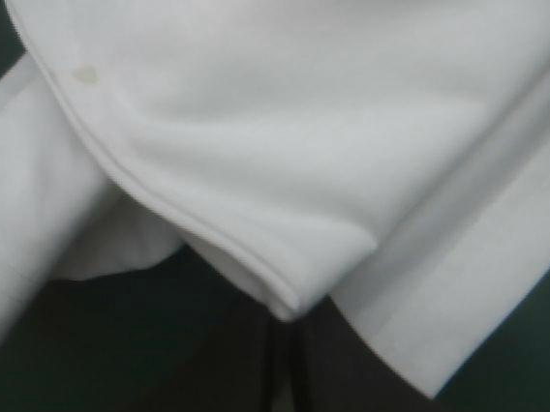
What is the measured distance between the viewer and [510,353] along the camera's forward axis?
0.438 feet

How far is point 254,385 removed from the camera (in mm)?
71

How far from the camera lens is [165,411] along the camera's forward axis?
6.4cm

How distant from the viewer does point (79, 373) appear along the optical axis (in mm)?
147

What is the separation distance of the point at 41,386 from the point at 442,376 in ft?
0.377

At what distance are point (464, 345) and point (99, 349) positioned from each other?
103 mm

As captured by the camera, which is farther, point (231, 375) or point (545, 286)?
point (545, 286)

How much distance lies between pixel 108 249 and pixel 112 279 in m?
0.015

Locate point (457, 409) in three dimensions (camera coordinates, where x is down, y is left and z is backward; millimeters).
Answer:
(56, -50, -135)

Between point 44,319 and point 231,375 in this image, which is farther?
point 44,319

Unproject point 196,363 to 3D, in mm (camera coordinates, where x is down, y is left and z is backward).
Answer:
(25, 12, -78)

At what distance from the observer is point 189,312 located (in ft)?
0.473

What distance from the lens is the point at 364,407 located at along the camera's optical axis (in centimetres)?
6.5

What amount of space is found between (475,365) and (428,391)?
0.062ft

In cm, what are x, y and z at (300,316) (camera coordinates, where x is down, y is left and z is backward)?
(2.1, -0.5, -9.4)

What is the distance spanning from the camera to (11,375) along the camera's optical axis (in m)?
0.150

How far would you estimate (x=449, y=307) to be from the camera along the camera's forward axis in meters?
0.129

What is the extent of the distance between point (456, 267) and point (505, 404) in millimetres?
40

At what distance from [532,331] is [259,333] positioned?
0.285 feet

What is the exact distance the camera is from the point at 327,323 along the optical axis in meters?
0.090
